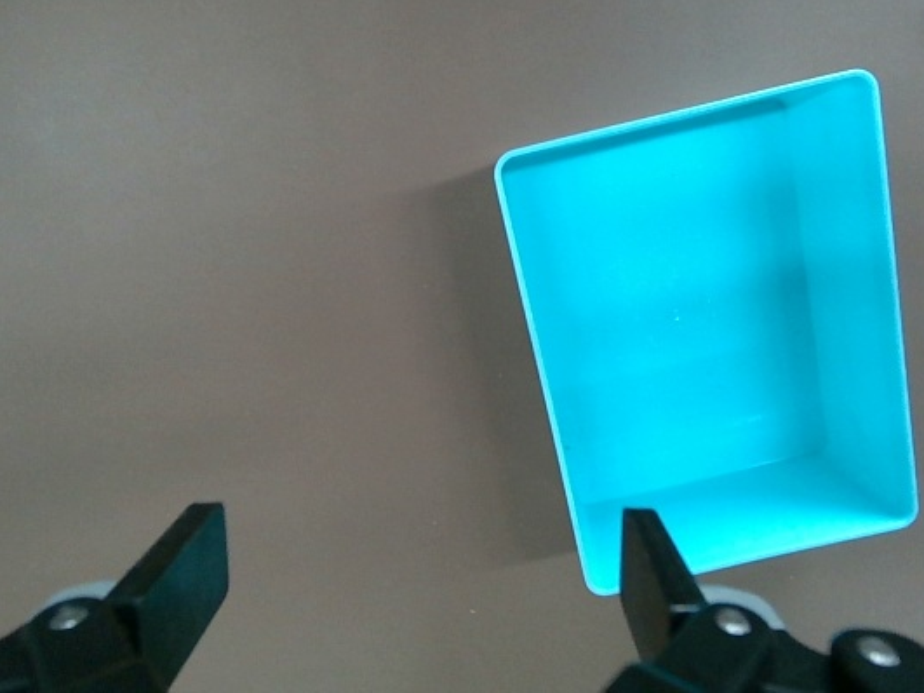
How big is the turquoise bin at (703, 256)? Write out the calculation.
Actual size: about 32.7 cm
Edge pixels: (681, 112), (780, 554)
Size in pixels = sqrt((780 - 681)^2 + (554 - 112)^2) = 453 px
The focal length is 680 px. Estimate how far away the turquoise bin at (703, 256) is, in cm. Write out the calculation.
Distance from the camera = focal length * actual size / size in pixels = 680 * 32.7 / 453 = 49.1 cm
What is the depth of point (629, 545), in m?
0.140
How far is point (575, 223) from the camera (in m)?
0.521
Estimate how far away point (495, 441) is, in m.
0.556
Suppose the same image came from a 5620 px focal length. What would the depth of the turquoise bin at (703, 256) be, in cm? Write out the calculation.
Distance from the camera = focal length * actual size / size in pixels = 5620 * 32.7 / 453 = 405.7 cm
